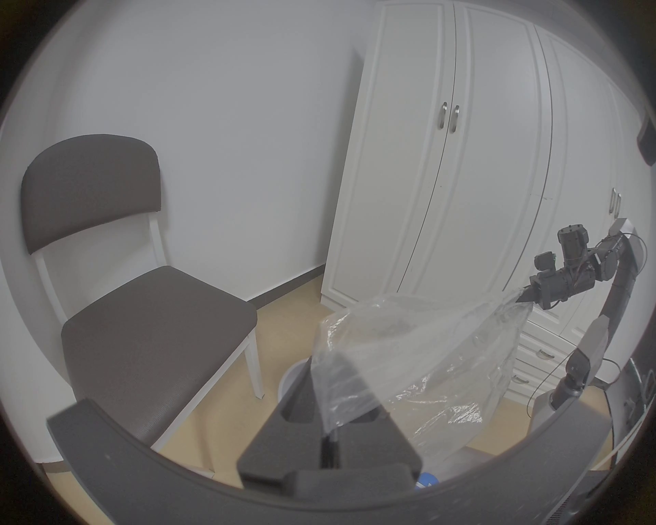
Let me know the depth of the spot at pixel <358, 181>. Tell me briefly.
Answer: 72.5 cm from the camera.
Let me know the depth of the spot at pixel <194, 316>. Tell me briefly.
Answer: 29.3 cm from the camera.
Let me know the depth of the spot at pixel <317, 219>. Tell me briefly.
Answer: 108.7 cm from the camera.
Let me know the depth of the spot at pixel <278, 347>. Tell me briefly.
Answer: 74.8 cm from the camera.
Let me know the depth of the spot at pixel <406, 155>. Tell me briefly.
Answer: 58.0 cm from the camera.
